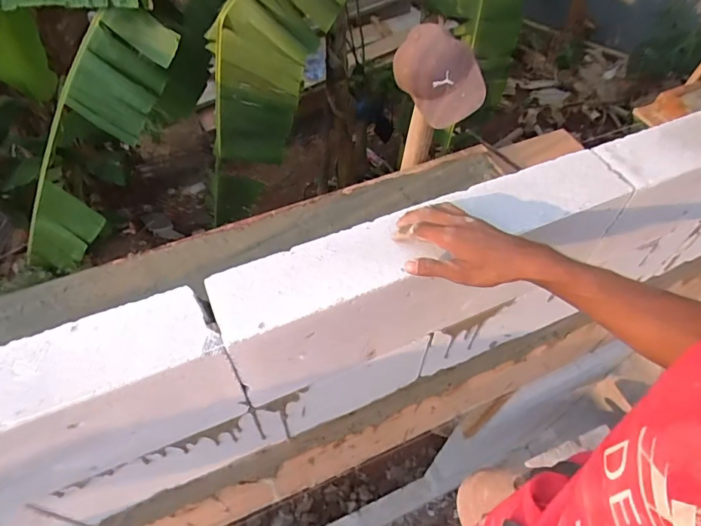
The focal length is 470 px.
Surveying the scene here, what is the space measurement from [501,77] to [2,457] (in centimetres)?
269.2

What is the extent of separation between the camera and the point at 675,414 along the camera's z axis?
0.926ft

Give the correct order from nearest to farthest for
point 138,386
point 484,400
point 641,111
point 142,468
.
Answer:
point 138,386
point 142,468
point 484,400
point 641,111

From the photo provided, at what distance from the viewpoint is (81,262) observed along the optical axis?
200.7 cm

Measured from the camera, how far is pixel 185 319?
1.734ft

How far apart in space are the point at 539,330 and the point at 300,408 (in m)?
0.542

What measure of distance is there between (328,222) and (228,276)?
672 mm

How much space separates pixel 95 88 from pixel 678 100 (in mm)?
2172

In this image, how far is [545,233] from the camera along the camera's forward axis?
649mm

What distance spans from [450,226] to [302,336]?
0.219 meters

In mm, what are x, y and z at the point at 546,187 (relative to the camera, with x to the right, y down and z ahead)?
(279, -108, 665)

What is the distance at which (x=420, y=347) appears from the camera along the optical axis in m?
0.770

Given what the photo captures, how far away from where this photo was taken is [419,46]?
109.1 centimetres

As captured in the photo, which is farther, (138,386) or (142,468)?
(142,468)

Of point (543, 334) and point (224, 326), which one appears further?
point (543, 334)

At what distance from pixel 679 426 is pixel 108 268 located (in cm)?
115.7

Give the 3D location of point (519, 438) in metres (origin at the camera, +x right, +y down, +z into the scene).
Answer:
(0.884, 0.915, 2.431)

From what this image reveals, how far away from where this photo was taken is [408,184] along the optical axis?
1.277 m

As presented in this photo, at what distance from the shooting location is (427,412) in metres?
1.019

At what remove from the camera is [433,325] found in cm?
72.6

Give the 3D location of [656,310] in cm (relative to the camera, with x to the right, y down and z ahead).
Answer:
(30.2, 4.7, 46.0)

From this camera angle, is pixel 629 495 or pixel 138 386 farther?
pixel 138 386

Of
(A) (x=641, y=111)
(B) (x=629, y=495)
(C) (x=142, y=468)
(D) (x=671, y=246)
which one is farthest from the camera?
(A) (x=641, y=111)
